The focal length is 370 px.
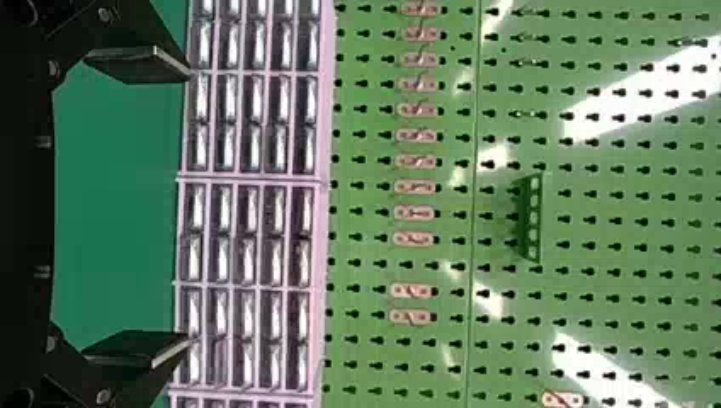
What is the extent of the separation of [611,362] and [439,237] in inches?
15.74

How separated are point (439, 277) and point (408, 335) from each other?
0.409 feet

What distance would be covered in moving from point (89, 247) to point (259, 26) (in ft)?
1.266

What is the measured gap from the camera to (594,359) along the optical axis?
2.247 feet

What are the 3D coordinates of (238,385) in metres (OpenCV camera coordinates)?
(-0.189, 0.273, 0.561)

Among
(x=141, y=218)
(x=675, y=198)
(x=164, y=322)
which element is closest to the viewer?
(x=141, y=218)

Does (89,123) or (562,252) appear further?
(562,252)

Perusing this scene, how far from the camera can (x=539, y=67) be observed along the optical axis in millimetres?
701

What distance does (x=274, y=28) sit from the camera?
0.564 metres

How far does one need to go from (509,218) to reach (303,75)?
0.456 meters

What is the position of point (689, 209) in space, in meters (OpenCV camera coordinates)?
(0.620, 0.005, 0.687)

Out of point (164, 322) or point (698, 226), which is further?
point (698, 226)

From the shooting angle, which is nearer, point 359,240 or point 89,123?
point 89,123

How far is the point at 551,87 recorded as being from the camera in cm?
69.9

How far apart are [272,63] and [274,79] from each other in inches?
0.92

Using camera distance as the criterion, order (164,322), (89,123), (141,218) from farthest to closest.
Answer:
1. (164,322)
2. (141,218)
3. (89,123)

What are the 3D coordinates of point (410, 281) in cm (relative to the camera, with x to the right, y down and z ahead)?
(9.2, 14.1, 70.1)

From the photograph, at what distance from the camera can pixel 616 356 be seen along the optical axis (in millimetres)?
684

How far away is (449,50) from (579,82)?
255mm

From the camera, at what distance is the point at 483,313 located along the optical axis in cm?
69.4

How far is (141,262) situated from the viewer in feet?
1.594

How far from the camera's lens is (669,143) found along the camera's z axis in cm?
69.4

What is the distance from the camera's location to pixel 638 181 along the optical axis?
2.267 feet
